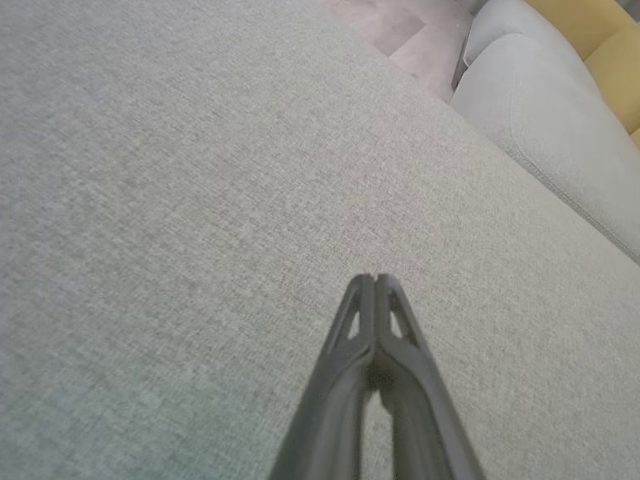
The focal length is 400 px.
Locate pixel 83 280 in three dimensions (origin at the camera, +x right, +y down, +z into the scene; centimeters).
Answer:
(-6.8, 1.2, 12.5)

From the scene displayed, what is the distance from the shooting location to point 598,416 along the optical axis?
0.184 m

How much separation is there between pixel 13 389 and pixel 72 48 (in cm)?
13.7

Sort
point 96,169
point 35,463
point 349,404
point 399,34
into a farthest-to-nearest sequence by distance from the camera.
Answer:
point 399,34 → point 96,169 → point 35,463 → point 349,404

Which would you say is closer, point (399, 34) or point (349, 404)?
point (349, 404)

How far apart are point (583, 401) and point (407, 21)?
210.5 centimetres

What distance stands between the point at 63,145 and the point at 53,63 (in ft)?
0.141

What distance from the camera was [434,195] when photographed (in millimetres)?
233

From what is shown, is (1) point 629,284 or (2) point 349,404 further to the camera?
(1) point 629,284

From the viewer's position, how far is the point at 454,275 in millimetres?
196

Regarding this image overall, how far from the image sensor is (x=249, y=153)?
0.183 metres

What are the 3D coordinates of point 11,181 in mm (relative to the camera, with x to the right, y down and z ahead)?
(-93, -18, 132)

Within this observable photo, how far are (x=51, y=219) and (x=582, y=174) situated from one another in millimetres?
660

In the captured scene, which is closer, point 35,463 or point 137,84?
point 35,463

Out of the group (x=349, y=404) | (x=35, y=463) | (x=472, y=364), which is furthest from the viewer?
(x=472, y=364)

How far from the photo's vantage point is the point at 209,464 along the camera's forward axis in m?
0.112

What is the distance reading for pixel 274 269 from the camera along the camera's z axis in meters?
0.153

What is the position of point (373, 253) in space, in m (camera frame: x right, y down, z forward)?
(0.024, 0.006, 0.180)

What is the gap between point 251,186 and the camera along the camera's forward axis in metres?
0.172

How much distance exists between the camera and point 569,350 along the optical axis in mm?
204

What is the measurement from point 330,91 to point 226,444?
20.3 cm

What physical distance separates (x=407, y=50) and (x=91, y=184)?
1.744 m

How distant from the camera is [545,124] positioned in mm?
637
